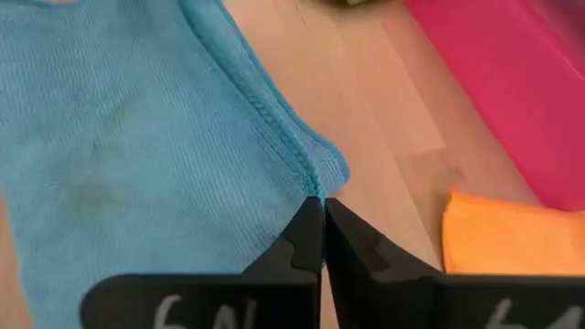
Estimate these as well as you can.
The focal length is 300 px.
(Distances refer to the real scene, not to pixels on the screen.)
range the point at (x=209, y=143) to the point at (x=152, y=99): 1.7 inches
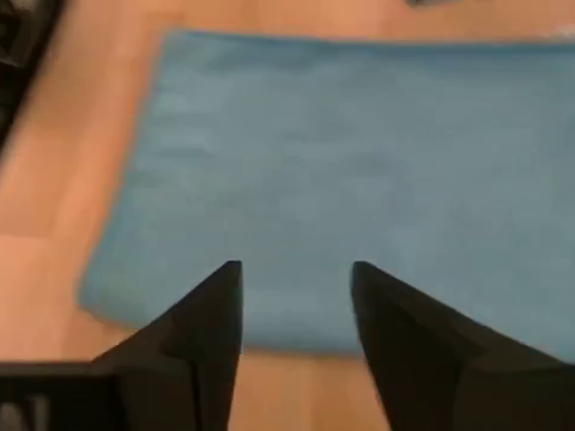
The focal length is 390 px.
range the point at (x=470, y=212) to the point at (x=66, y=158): 8.8 inches
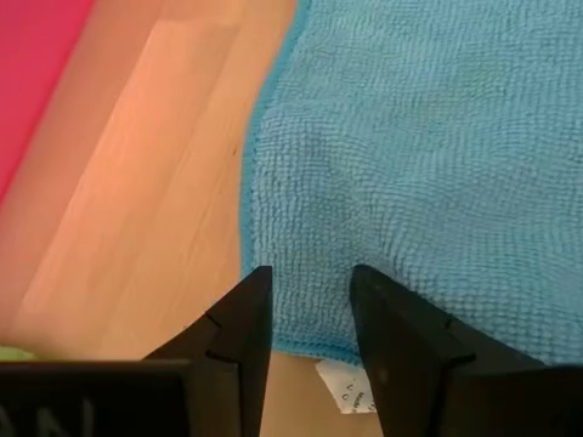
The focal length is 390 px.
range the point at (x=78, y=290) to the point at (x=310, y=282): 3.7 inches
